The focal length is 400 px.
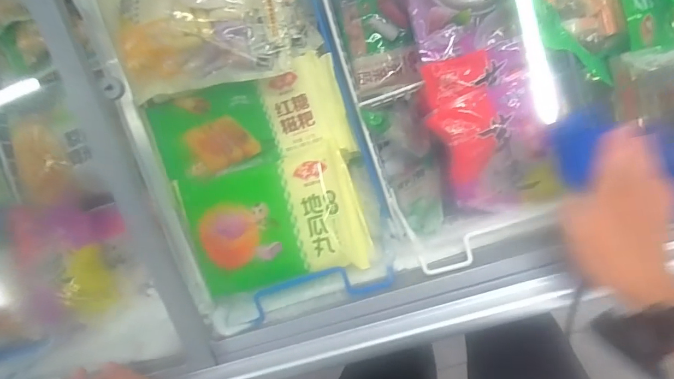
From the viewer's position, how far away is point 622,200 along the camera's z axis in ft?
1.301

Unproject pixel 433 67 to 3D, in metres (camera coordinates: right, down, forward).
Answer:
(0.134, -0.169, 0.553)

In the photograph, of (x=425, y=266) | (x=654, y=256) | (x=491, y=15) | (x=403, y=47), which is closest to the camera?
(x=654, y=256)

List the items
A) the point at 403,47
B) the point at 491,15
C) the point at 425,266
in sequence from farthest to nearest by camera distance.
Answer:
the point at 403,47 > the point at 491,15 > the point at 425,266

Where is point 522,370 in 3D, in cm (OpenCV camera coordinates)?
(24.6, 24.0, 52.6)

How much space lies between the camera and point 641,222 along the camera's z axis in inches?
15.39

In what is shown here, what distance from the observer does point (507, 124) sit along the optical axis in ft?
1.700

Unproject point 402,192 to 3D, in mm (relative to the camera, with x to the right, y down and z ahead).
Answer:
(113, 5, 690)

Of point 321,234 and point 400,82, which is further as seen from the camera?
point 400,82

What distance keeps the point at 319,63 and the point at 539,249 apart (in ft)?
1.233

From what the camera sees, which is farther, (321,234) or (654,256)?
(321,234)

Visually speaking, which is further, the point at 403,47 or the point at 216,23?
the point at 403,47

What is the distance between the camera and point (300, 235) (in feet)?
1.667

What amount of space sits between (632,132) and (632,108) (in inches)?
5.79

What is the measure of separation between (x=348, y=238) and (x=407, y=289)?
0.097 metres

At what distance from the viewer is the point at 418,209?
2.083 feet

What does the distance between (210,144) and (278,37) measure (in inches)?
7.11

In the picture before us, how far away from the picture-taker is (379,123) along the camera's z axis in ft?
1.977

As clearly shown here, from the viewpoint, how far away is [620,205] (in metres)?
0.397

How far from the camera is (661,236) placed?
1.282ft

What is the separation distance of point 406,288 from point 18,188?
675 mm

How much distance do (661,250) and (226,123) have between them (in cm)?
53.5

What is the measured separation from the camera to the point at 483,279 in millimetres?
483
